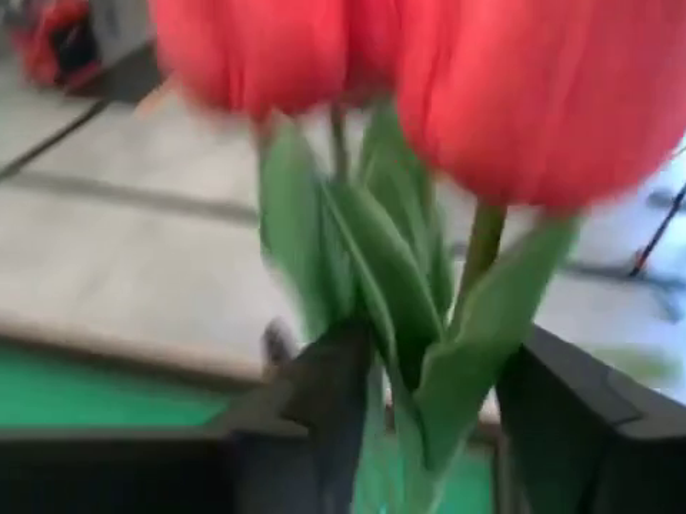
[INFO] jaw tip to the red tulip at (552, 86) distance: 2.6 inches
